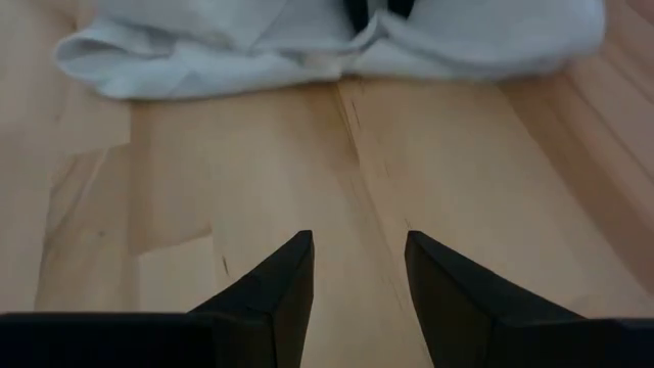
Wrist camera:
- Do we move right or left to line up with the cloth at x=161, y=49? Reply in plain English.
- Compared with the jaws, the cloth at x=161, y=49 is off to the left.
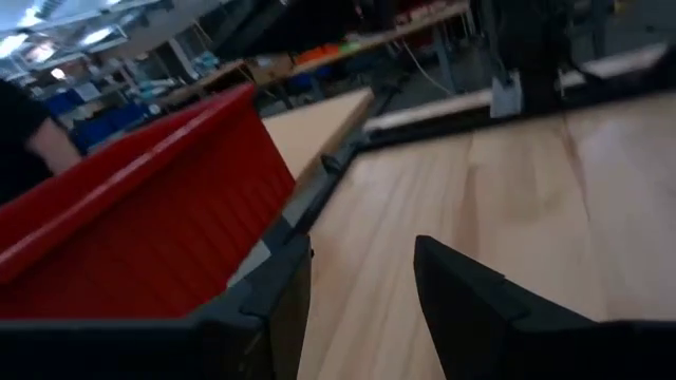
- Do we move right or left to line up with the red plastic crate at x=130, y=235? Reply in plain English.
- Compared with the jaws, the red plastic crate at x=130, y=235 is off to the left.
